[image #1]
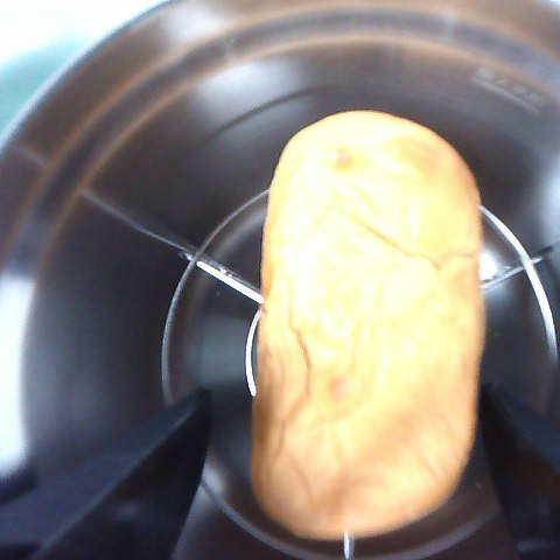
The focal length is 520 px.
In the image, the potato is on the right.
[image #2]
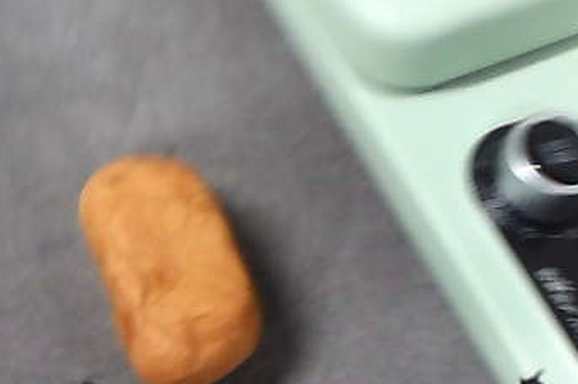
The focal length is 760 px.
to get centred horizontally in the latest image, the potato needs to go right.
